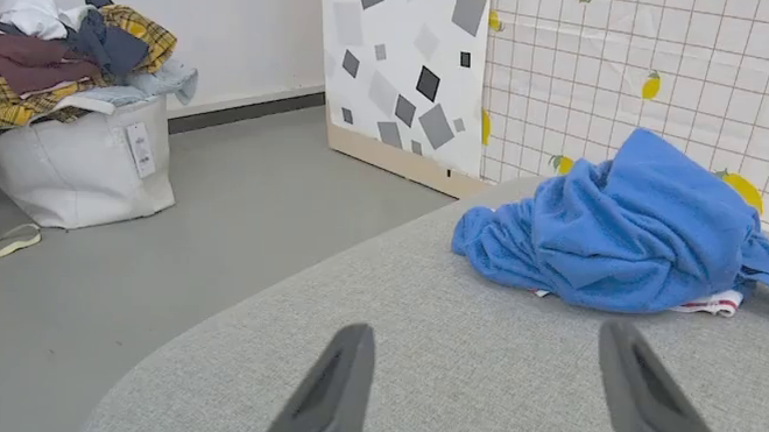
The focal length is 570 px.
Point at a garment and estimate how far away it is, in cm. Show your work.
Position in the image: (29, 61)
Edges: (21, 94), (30, 36)
Apparent size = √((30 - 21)² + (94 - 36)²) = 59 px
Actual size ≈ 10.3 cm
Distance = focal length · actual size / apparent size = 570 · 10.3 / 59 = 99.5 cm
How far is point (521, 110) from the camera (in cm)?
119.1
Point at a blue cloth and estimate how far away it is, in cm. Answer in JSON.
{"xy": [630, 238], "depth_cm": 33.0}
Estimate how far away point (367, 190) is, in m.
1.444
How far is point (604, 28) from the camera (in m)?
1.017
